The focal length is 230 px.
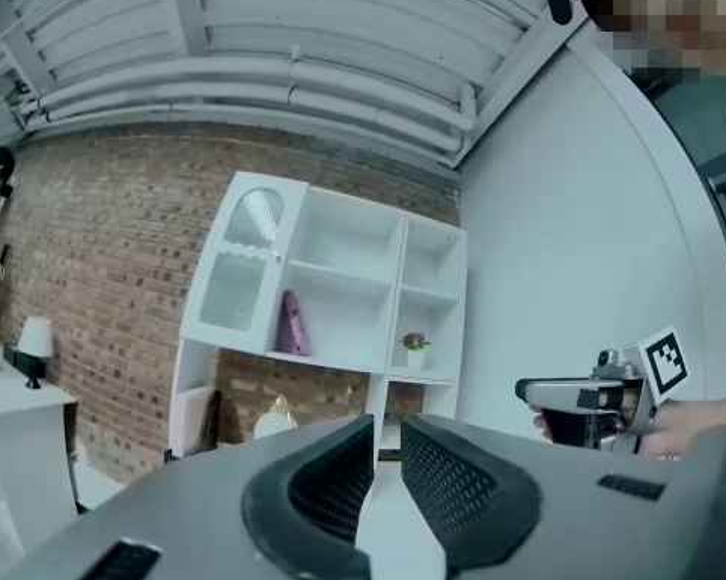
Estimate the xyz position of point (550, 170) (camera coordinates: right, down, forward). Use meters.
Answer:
(0.806, -0.541, 0.748)

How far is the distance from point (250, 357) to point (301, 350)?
0.345m

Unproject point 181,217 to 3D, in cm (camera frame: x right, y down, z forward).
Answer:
(-98.2, -39.7, 104.6)

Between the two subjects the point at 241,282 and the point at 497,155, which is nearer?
the point at 241,282

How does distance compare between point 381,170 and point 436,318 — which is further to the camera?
point 381,170

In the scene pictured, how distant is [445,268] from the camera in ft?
3.509

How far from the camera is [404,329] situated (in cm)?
103.6

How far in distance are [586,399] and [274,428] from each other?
68.6cm

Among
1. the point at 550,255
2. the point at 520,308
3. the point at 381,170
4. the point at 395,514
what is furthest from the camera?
the point at 381,170

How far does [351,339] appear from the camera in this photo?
1.000m

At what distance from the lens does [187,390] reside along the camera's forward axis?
66.6cm

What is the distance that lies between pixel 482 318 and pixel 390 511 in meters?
0.920

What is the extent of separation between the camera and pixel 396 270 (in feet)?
2.832

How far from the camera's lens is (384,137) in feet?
4.129

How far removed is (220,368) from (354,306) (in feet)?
2.241

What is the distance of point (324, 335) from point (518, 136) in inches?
57.91

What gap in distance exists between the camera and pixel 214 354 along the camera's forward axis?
0.933m

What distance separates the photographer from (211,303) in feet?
2.290

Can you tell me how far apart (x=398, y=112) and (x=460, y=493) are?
1.587 metres

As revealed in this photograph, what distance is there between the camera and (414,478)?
87 mm

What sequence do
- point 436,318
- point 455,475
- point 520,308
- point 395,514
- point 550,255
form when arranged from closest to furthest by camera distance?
point 455,475 → point 395,514 → point 550,255 → point 520,308 → point 436,318

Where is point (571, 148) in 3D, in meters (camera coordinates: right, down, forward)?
(0.847, -0.613, 0.638)

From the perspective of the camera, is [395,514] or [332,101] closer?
[395,514]
